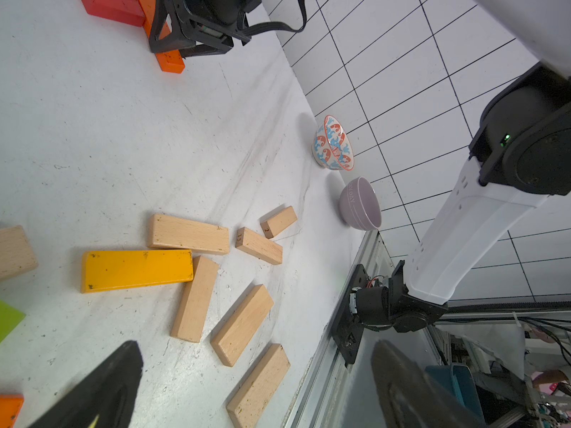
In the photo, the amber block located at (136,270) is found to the left of the gripper.
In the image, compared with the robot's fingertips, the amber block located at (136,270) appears higher.
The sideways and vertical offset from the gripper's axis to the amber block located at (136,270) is 9.7 cm to the left and 4.4 cm down.
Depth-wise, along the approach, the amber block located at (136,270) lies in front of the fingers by 10.1 cm.
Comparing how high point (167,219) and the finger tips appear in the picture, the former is higher.
